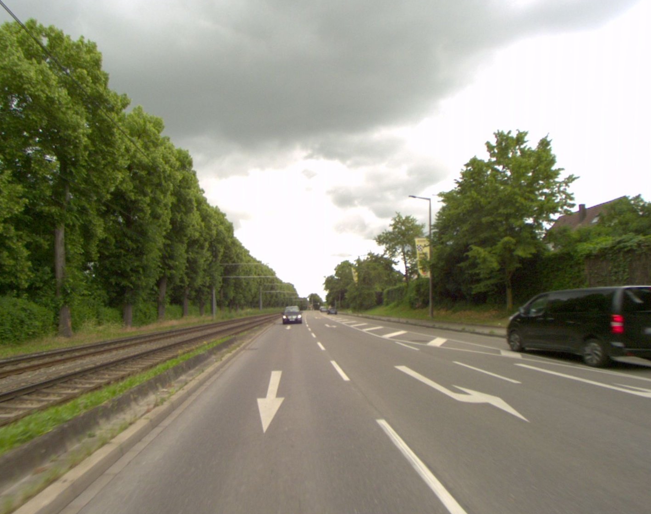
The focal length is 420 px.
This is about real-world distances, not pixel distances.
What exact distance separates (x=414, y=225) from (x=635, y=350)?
4464 cm

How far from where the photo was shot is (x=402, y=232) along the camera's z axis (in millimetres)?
53164

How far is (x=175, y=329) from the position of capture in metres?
31.4

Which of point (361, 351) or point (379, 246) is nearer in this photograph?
point (361, 351)

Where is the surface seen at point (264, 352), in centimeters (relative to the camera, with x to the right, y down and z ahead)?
(-235, 356, 1501)

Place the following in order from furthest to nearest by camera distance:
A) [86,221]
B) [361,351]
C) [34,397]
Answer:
[86,221]
[361,351]
[34,397]

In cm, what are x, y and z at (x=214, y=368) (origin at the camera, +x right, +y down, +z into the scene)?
(-292, 290, 1033)

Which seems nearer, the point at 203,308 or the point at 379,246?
the point at 203,308

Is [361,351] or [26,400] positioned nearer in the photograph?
[26,400]

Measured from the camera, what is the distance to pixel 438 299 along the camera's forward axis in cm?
4153

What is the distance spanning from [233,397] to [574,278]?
2374cm

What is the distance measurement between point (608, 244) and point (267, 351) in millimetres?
18284

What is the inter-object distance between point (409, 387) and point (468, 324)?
75.1 ft

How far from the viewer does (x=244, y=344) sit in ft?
54.7

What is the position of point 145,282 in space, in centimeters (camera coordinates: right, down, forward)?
(-1242, 175, 2738)

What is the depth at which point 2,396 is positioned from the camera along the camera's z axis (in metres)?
8.09

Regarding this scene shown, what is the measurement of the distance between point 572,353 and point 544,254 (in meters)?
19.0

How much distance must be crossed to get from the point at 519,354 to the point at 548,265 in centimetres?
1591

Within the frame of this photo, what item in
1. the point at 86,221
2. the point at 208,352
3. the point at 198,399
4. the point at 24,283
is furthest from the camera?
the point at 86,221

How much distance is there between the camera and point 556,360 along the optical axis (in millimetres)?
12401

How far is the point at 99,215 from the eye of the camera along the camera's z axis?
25918mm

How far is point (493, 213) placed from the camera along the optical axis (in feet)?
89.3

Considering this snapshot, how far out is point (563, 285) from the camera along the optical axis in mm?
25969
